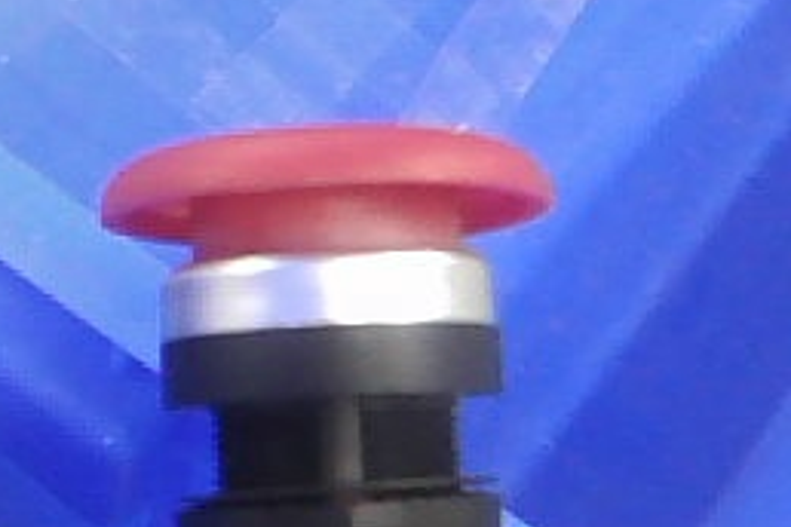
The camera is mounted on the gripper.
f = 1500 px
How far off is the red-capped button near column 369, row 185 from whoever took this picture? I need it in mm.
107

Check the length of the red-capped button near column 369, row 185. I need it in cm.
3.4

